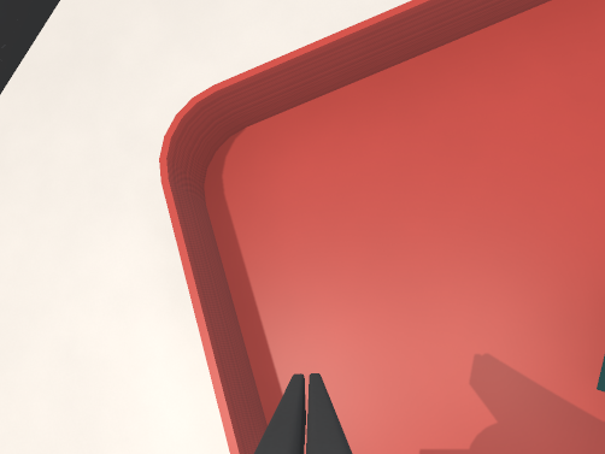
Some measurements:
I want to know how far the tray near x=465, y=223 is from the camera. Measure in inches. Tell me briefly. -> The tray near x=465, y=223 appears at a camera distance of 9.3 inches.
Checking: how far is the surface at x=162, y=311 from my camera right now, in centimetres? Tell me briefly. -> Seen from the camera, the surface at x=162, y=311 lies at a depth of 26.4 centimetres.
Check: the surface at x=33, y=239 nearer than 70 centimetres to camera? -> yep
